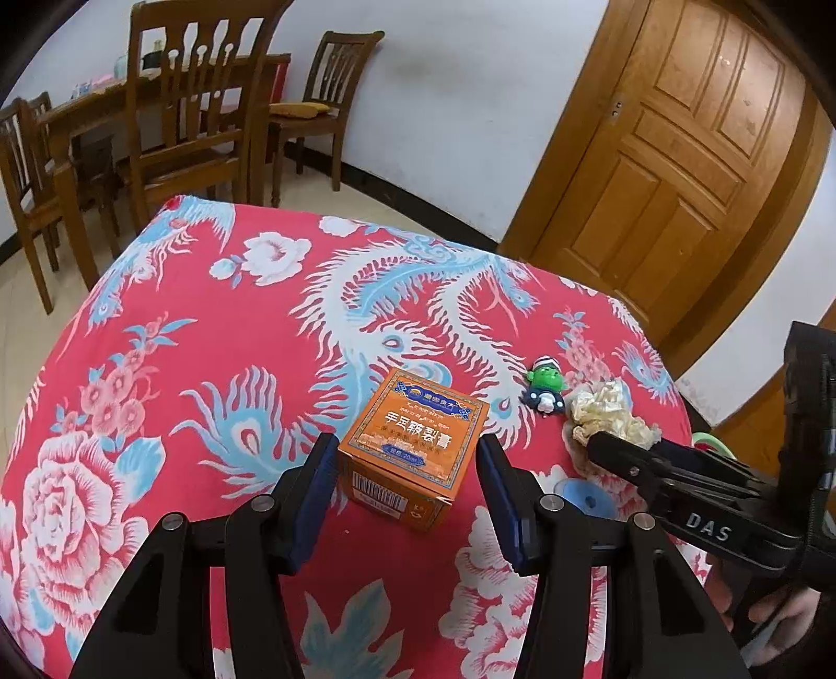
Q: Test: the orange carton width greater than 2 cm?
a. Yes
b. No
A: a.
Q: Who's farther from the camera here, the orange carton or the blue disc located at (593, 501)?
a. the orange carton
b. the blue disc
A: b.
